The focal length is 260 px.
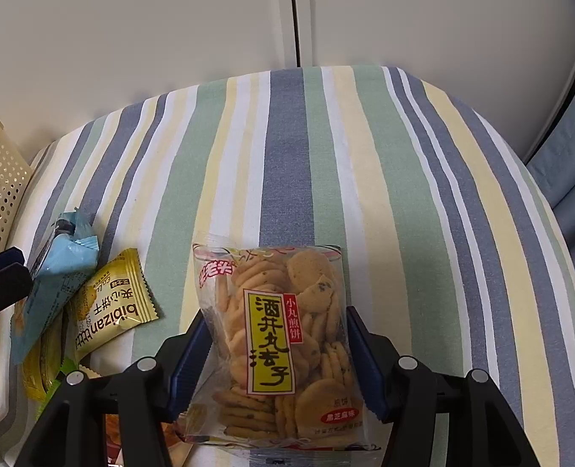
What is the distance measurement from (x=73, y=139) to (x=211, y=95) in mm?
190

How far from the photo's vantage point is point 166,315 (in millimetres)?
127

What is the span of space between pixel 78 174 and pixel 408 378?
29.4cm

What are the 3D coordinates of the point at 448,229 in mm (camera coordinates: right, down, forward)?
(101, -4, 142)

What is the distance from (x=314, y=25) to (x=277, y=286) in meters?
0.237

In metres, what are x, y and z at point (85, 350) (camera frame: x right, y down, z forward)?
(-0.118, 0.067, 0.107)

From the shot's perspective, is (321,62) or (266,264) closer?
(266,264)

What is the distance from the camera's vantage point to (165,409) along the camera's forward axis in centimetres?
5.5

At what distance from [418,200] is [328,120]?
0.094m

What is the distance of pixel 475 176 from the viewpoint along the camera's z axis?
0.162 meters

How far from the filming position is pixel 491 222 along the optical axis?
142mm

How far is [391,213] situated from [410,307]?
0.187 feet

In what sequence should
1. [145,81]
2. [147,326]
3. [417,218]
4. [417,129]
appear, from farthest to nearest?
[145,81] → [417,129] → [417,218] → [147,326]

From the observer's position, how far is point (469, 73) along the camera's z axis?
0.214 m

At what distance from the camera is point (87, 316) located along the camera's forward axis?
0.376 ft

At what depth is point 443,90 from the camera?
0.797 feet

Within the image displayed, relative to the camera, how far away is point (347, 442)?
0.070 metres

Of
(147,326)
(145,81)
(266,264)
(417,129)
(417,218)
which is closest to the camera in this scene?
(266,264)

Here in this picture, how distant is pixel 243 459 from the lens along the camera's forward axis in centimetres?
8.7

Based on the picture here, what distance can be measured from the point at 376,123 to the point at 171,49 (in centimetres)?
20.5

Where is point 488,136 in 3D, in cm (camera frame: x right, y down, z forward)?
(19.5, -9.6, 18.5)

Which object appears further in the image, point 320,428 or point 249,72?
point 249,72

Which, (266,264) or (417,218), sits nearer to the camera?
(266,264)
